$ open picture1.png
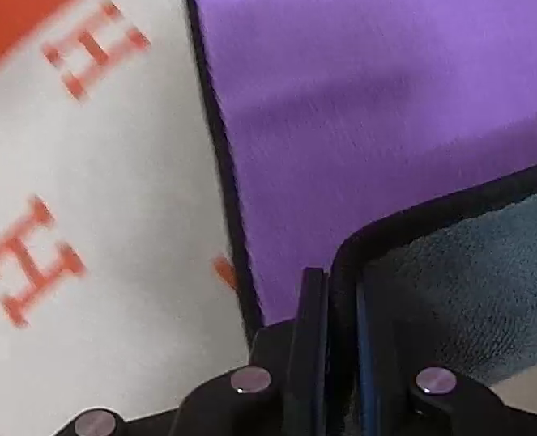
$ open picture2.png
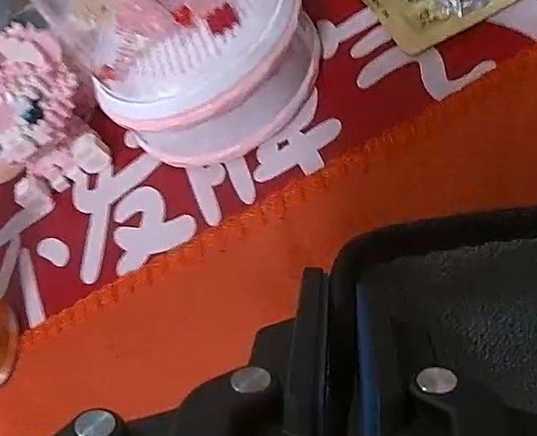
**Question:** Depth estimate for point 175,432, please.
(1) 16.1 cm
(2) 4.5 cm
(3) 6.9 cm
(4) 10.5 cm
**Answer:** (3) 6.9 cm

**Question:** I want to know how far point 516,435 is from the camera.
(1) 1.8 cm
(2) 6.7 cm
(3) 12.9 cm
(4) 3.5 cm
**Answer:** (2) 6.7 cm

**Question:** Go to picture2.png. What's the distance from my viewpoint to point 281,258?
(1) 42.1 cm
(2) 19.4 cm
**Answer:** (2) 19.4 cm

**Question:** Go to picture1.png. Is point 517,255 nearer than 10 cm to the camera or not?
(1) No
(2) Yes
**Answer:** (1) No

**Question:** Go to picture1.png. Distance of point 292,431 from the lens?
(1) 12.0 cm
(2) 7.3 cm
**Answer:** (2) 7.3 cm

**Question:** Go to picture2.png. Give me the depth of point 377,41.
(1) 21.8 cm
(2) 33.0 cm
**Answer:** (1) 21.8 cm

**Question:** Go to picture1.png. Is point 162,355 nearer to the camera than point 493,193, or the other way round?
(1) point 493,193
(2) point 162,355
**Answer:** (1) point 493,193

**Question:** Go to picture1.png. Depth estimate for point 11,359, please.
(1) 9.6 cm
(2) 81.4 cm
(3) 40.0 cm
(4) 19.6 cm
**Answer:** (4) 19.6 cm

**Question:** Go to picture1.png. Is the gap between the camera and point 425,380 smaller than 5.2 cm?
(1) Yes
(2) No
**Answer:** (2) No

